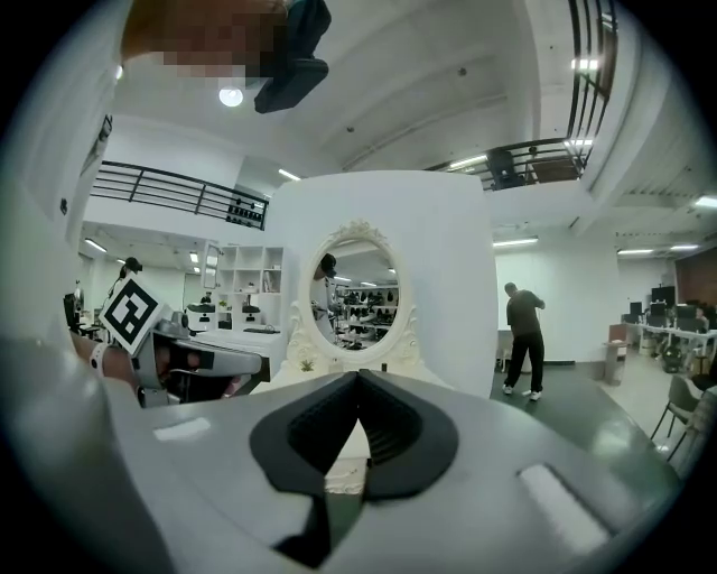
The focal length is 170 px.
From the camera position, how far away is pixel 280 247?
1.999 m

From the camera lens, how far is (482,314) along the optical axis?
82.1cm

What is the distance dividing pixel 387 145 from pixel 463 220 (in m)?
4.638

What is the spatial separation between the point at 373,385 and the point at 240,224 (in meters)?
4.254

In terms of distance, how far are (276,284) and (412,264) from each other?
1667 mm

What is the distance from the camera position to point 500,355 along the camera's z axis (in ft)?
7.901

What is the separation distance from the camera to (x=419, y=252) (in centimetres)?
106.4

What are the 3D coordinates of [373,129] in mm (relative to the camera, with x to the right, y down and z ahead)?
(411, -4108, 3456)

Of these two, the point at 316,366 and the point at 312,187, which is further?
the point at 312,187

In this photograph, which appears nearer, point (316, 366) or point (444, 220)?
point (316, 366)

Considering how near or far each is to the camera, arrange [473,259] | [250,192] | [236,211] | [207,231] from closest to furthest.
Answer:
[473,259] → [207,231] → [236,211] → [250,192]

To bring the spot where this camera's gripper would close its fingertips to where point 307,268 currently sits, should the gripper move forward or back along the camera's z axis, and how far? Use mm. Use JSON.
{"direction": "forward", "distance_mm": 685}

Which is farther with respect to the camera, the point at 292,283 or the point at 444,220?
the point at 292,283

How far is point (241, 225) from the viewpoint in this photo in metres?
3.132

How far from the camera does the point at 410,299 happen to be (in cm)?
82.0

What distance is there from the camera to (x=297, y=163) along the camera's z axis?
4066mm

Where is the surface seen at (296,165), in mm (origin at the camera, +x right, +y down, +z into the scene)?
(-1766, -3500, 4093)

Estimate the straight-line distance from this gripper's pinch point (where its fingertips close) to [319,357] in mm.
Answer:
721

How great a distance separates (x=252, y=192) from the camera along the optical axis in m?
3.803

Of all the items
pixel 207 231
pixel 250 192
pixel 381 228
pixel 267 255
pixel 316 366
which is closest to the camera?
pixel 316 366

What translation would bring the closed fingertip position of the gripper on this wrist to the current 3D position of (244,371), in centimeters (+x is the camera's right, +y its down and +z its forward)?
(-12.1, 4.3, 5.3)

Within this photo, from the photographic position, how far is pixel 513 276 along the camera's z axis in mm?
2550

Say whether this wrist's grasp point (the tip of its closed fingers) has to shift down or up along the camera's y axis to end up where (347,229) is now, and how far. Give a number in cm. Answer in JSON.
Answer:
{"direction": "up", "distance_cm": 33.7}

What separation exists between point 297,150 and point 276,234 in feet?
10.555

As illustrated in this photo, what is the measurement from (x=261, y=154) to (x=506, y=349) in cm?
693.4

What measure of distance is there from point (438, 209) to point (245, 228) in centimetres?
377.0

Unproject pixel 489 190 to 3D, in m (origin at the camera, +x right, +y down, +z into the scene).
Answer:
(2.091, -1.549, 2.079)
